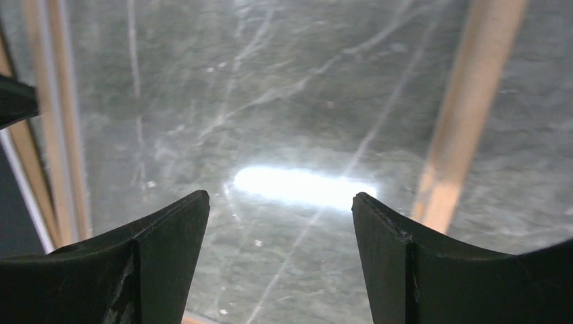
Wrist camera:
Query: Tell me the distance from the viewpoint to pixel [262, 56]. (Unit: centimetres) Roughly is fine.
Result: around 20 centimetres
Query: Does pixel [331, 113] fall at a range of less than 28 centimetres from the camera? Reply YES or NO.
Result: YES
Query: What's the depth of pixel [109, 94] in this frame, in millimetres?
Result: around 252 millimetres
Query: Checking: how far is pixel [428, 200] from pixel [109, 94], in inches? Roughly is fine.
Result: around 11 inches
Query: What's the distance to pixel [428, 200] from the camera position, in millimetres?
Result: around 200 millimetres
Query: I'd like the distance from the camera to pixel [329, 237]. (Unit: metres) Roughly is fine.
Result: around 0.23 metres
